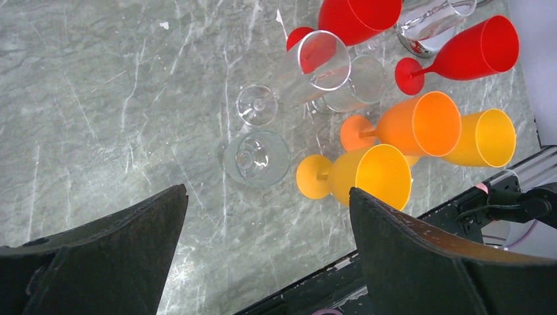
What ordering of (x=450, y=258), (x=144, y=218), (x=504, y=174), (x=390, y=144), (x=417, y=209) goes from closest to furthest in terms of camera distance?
(x=450, y=258) < (x=144, y=218) < (x=390, y=144) < (x=417, y=209) < (x=504, y=174)

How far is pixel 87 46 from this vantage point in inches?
14.40

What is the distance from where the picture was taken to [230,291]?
0.425 metres

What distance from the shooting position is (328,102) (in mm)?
458

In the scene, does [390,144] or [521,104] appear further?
[521,104]

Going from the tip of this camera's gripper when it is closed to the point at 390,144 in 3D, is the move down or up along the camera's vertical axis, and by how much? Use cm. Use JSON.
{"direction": "up", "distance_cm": 3.9}

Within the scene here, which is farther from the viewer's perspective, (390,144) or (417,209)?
(417,209)

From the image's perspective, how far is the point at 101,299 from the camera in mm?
79

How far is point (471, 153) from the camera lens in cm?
39.4

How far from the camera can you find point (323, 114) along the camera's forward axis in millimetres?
487

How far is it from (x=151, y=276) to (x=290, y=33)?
0.444 metres

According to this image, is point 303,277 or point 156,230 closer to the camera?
point 156,230

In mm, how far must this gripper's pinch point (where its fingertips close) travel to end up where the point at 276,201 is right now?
308

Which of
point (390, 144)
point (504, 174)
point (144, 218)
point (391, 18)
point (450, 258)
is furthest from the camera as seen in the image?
point (504, 174)

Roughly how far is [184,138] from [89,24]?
7.43 inches

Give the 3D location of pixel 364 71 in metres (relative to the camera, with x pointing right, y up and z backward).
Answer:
(0.158, 0.160, -0.517)

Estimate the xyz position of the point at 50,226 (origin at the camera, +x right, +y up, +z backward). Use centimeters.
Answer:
(-28.2, -8.4, -34.8)

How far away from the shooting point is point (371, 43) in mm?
525

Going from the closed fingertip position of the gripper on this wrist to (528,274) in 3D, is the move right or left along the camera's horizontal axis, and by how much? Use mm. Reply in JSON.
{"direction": "right", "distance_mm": 46}

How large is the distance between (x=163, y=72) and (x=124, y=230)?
0.358m

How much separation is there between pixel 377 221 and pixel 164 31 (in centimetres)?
40.8

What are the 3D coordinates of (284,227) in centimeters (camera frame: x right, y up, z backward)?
(1.1, -10.9, -45.7)

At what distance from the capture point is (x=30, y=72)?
0.344m

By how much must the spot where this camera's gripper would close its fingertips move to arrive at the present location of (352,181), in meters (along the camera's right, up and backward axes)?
(0.089, -0.007, -0.164)

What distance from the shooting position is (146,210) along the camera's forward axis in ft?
0.346

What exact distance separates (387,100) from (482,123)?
160mm

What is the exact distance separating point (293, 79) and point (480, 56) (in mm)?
308
